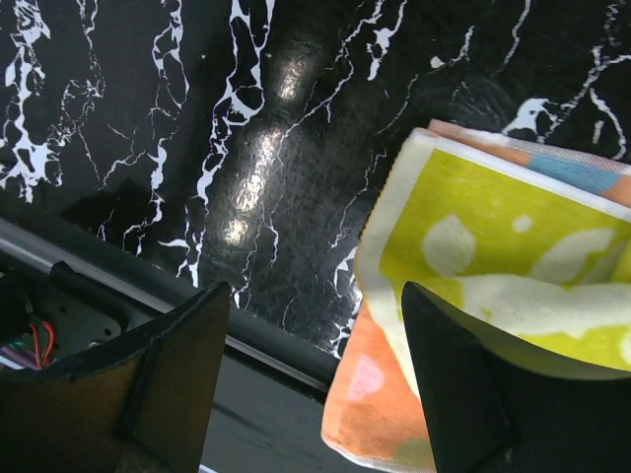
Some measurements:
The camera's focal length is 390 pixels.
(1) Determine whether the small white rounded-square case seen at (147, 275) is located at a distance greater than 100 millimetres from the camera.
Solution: I can't find the small white rounded-square case in this picture.
(2) Q: distance between the spot at (246, 284) and the spot at (189, 96)? Answer in a sentence.
Solution: The straight-line distance between the spot at (246, 284) and the spot at (189, 96) is 127 millimetres.
(3) Is the yellow towel seen at (514, 247) more in the foreground than the spot at (109, 410)?
Solution: nope
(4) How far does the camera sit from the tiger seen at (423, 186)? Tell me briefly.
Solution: I don't see a tiger.
